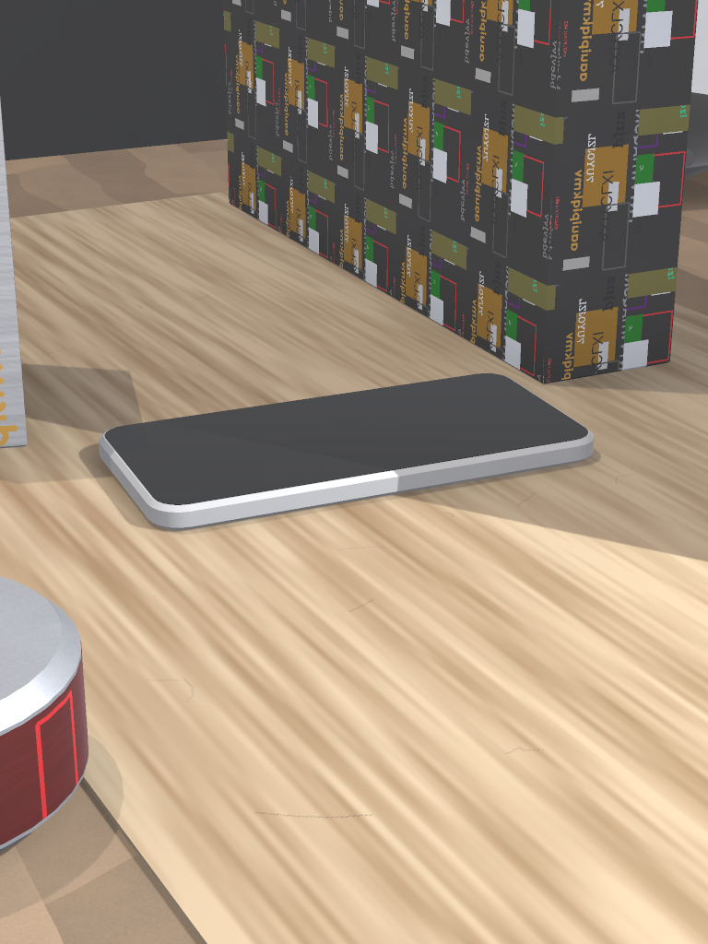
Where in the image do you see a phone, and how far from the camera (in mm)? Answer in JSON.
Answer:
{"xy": [337, 449], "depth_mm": 538}

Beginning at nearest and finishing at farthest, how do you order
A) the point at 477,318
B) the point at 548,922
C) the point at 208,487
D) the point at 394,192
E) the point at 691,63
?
the point at 548,922, the point at 208,487, the point at 691,63, the point at 477,318, the point at 394,192

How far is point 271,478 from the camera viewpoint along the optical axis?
515 mm

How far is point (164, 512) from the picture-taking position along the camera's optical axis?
19.57 inches

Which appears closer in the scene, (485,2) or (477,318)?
(485,2)

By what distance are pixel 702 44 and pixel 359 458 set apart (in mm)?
3434

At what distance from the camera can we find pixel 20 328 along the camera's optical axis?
0.680 meters

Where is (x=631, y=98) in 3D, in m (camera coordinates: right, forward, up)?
(0.098, 0.591, 0.132)

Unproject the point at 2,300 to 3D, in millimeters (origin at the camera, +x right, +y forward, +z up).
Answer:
(-113, 541, 55)

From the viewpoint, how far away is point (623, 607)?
45.4cm

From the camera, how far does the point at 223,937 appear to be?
1.070 feet

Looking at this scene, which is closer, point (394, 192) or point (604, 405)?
point (604, 405)

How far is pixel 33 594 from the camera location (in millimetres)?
384

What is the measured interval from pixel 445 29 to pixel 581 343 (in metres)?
0.132

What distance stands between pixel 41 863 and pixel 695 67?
143.64 inches

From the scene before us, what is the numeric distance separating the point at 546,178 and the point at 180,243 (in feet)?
0.848

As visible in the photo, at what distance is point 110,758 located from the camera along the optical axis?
1.263 ft

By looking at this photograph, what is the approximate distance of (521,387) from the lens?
59.2 cm
